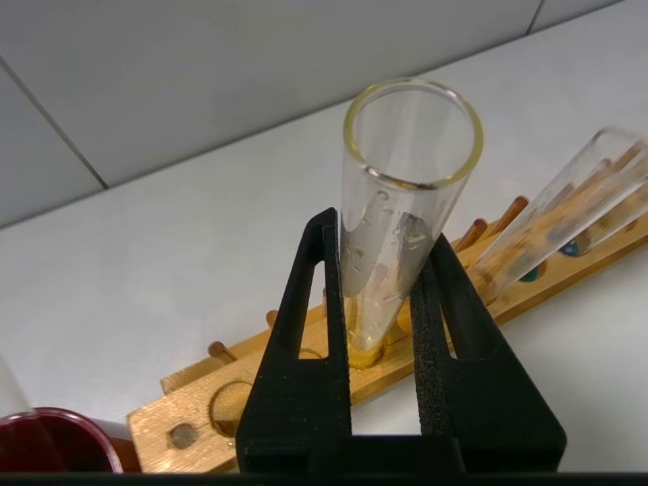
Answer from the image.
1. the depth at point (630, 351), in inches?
10.9 inches
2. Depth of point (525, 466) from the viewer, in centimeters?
6.6 centimeters
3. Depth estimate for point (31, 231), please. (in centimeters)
31.9 centimeters
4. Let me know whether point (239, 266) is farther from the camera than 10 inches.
yes
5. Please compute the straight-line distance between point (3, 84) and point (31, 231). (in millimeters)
116 millimeters
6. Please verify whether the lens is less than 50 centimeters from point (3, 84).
yes
